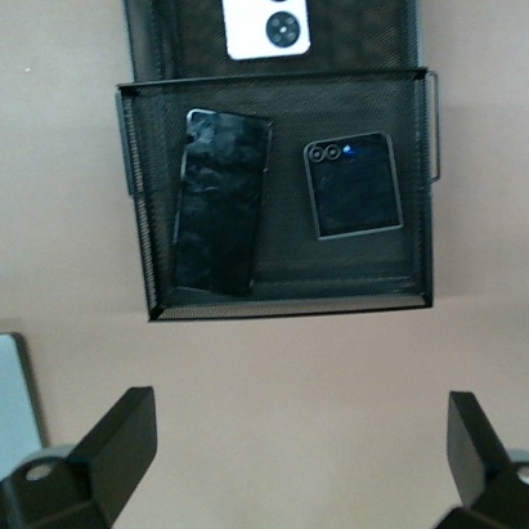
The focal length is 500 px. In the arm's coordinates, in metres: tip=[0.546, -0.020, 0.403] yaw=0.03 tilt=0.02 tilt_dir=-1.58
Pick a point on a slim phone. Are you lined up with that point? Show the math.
Slim phone: pixel (228, 143)
Spot straight below the gripper: (326, 226)
Offset right in the picture ≈ -0.079 m
Offset up in the picture ≈ 0.091 m
Picture right, in the arm's axes = (cos(yaw), sin(yaw)) = (cos(0.03), sin(0.03)) = (1.000, 0.030)
Picture up, in the arm's axes = (-sin(yaw), cos(yaw)) = (-0.030, 1.000)
Move = offset right * picture right + offset up * picture up = -0.079 * (1.000, 0.030) + 0.091 * (-0.030, 1.000) = (-0.082, 0.089) m
Target = tip + move = (0.546, -0.020) + (-0.082, 0.089) = (0.464, 0.069) m
Length of the move = sqrt((-0.082)^2 + 0.089^2) = 0.121 m
Lined up (within 0.02 m)? 0.121 >= 0.02, so no
